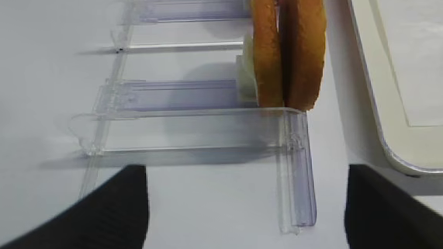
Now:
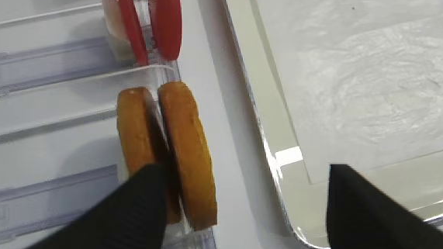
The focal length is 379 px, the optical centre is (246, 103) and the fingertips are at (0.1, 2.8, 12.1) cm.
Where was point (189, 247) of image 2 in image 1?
[281, 154]
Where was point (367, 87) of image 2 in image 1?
out of view
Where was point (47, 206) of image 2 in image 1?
[169, 100]
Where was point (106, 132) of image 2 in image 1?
[226, 58]
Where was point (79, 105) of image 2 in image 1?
[207, 38]
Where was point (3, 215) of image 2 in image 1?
[133, 98]
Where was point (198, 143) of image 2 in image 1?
[318, 5]
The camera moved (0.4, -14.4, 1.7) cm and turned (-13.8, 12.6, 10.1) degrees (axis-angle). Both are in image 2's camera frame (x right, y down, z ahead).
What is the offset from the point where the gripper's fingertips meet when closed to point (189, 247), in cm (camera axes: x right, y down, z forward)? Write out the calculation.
Same point in image 1: (281, 154)
Lens distortion: small
With the camera's turn undone = (281, 154) rotated by (13.8, -12.6, -10.1) degrees = (198, 63)
Shift in y = 63 - 247 = -184 px
Pixels from centre = 63 - 103 = -40 px
Depth = (focal length * move down - pixels from centre * move ahead) / shift = (379 * (-14.4) - (-40) * 1.7) / (-184) = (-5457.6 - (-68)) / (-184) = -5389.6 / (-184) = 29.3 cm
Right of the camera = (x - centre x) * depth / focal length = (189 - 246) * 29.3 / 379 = -4.4 cm
Down from the camera = (y - centre y) * depth / focal length = (247 - 103) * 29.3 / 379 = 11.1 cm
From the fingertips = (right, down, depth) - fingertips = (-4.4, 11.1, 29.3) - (0.1, 2.8, 12.1) = (-4.5, 8.3, 17.2) cm
Would closing now pinch that exact spot? no
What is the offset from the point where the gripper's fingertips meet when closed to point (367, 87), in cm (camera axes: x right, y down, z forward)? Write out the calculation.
Same point in image 1: out of view, so can't triangulate
Estimated depth ~ 35.3 cm
Right of the camera = (x - centre x) * depth / focal length = (367 - 246) * 35.3 / 379 = 11.3 cm
Down from the camera = (y - centre y) * depth / focal length = (87 - 103) * 35.3 / 379 = -1.5 cm
From the fingertips = (right, down, depth) - fingertips = (11.3, -1.5, 35.3) - (0.1, 2.8, 12.1) = (11.2, -4.3, 23.2) cm
Would closing now pinch that exact spot? no
